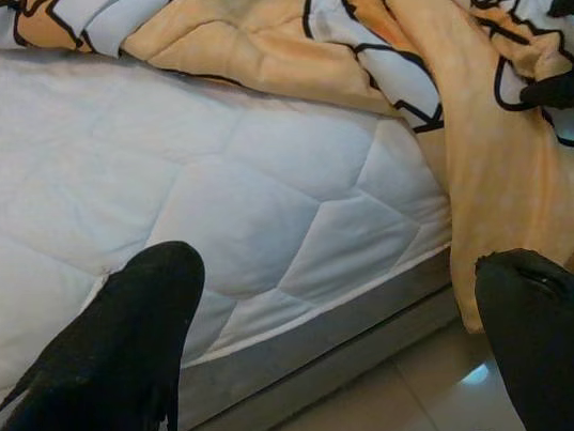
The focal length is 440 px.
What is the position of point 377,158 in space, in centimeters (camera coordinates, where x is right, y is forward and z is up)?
(7.7, 36.9, 4.7)

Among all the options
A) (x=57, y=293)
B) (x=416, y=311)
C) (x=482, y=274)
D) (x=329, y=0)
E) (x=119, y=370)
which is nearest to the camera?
(x=119, y=370)

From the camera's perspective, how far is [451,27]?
1.198ft

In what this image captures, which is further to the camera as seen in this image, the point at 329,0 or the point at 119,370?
the point at 329,0

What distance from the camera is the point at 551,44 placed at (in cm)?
31.2

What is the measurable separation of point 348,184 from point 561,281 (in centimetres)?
29.1

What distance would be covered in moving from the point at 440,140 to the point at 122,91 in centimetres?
28.1

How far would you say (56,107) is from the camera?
1.306 ft

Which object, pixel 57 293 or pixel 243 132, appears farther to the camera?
pixel 243 132

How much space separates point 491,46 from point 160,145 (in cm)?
28.2

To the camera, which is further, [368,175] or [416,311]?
[416,311]

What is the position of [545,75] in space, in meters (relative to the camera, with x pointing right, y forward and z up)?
(0.193, 0.322, 0.104)

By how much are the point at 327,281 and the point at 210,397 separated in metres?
0.190

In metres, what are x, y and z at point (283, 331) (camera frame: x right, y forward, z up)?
(-0.003, 0.379, -0.101)

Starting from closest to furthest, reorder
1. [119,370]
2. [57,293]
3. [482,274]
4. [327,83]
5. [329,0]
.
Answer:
1. [119,370]
2. [482,274]
3. [57,293]
4. [327,83]
5. [329,0]

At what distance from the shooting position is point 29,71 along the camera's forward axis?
43.0cm

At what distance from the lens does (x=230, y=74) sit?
1.234ft

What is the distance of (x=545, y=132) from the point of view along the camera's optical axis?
344mm

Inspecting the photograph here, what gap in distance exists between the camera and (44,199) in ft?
1.138

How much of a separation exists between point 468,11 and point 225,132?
9.04 inches

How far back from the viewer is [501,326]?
8.6 centimetres

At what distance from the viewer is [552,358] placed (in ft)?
0.230

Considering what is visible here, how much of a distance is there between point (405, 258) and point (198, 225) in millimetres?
195
